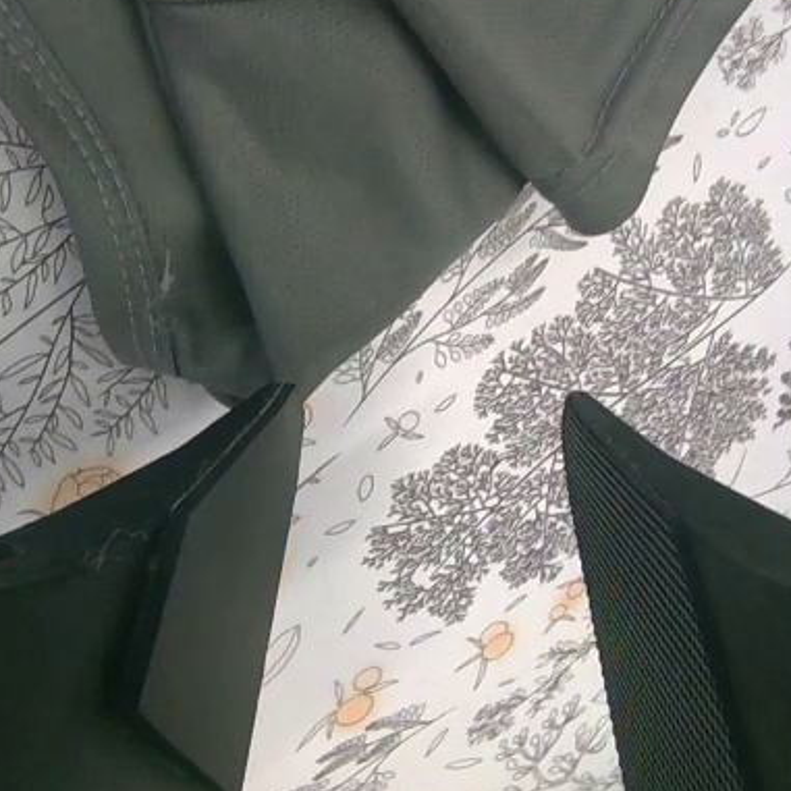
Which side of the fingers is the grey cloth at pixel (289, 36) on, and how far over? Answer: left: 2.4 centimetres
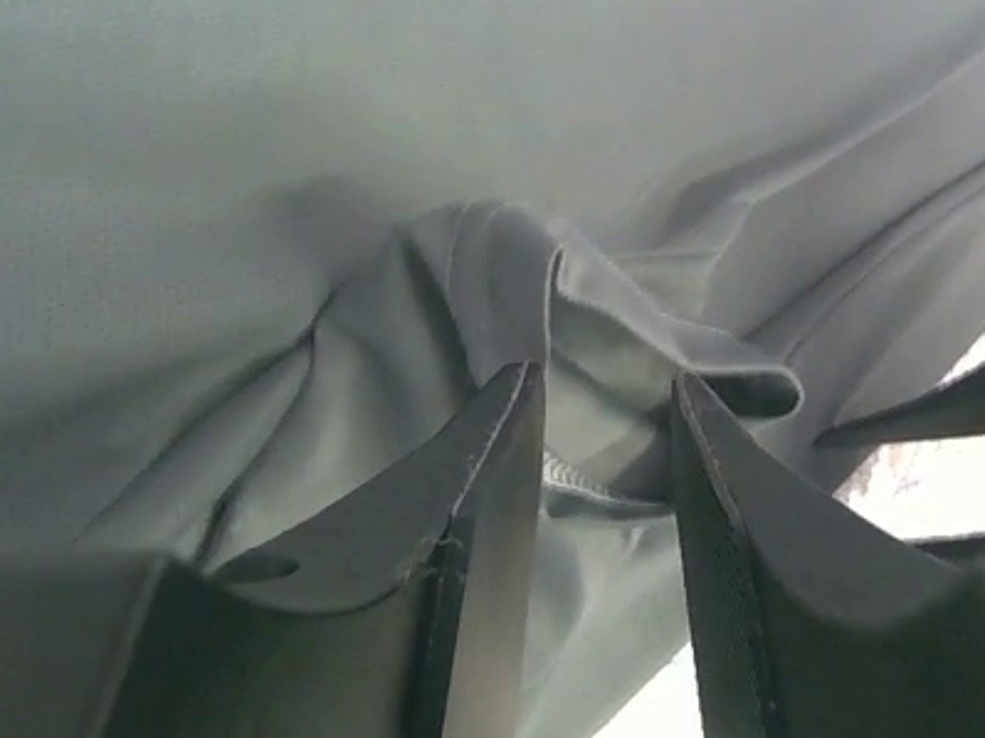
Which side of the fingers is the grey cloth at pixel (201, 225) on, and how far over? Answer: left: 6.4 centimetres
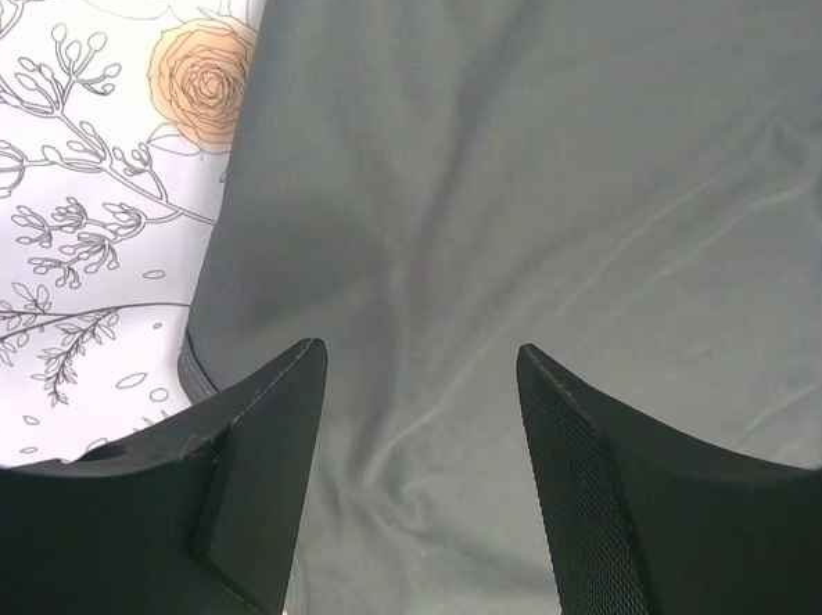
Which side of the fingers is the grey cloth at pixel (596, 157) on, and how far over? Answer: right: 7.4 centimetres
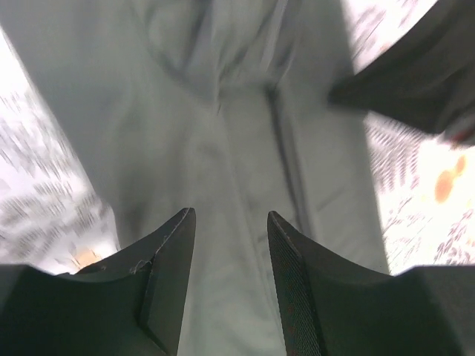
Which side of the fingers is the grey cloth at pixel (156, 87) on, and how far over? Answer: left: 4.5 centimetres
